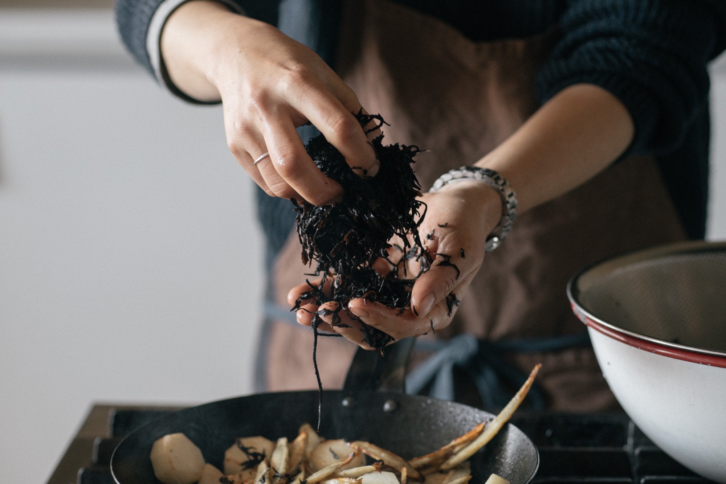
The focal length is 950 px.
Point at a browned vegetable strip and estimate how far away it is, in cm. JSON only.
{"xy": [493, 424], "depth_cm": 74.8}
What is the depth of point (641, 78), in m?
0.95
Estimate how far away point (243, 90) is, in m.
0.70
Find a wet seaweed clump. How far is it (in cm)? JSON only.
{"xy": [362, 230], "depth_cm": 75.2}
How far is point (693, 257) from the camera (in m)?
0.87
